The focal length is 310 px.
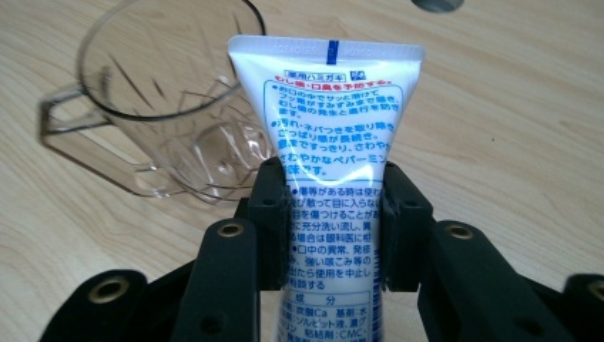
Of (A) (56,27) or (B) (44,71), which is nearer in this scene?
(B) (44,71)

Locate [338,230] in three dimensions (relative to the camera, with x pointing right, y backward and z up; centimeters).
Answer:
(1.0, -8.3, -1.6)

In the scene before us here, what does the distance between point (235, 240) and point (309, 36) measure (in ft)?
0.788

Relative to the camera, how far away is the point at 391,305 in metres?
0.170

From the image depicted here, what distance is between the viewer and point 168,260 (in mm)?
187

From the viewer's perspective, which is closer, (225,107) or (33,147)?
(225,107)

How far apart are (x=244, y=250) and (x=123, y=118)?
0.252 feet

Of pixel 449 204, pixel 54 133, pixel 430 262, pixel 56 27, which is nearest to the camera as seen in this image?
pixel 430 262

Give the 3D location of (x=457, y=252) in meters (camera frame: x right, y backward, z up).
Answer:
(0.033, -0.065, -0.017)

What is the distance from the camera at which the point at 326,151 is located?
0.282 ft

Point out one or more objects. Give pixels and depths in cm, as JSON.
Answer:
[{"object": "white toothpaste tube", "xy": [331, 158], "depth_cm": 8.6}]

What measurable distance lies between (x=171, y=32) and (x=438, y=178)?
180 millimetres

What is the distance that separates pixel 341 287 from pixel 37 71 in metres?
0.321

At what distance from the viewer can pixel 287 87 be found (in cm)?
8.9

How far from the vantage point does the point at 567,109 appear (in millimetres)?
222

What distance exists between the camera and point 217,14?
5.96 inches

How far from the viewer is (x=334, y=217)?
3.29 inches

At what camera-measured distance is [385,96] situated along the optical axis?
0.287ft
